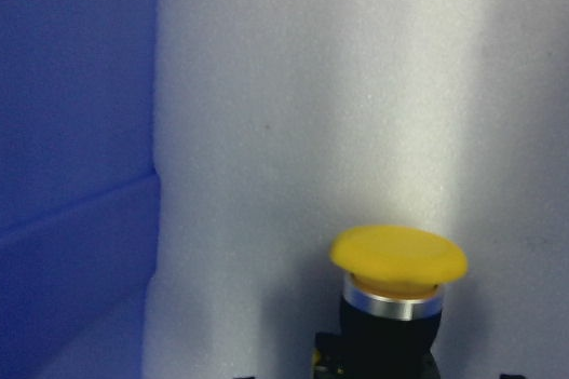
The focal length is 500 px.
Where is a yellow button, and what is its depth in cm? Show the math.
Position in the image: (393, 260)
Edge pixels: (330, 255), (467, 267)
Span in pixels = √((467 - 330)² + (267 - 255)²) = 138 px
Actual span ≈ 4.0 cm
Distance from the camera = focal length × actual span / span in pixels = 500 × 4.0 / 138 = 14.5 cm
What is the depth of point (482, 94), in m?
0.154
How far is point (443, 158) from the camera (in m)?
0.158
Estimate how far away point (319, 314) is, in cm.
16.8
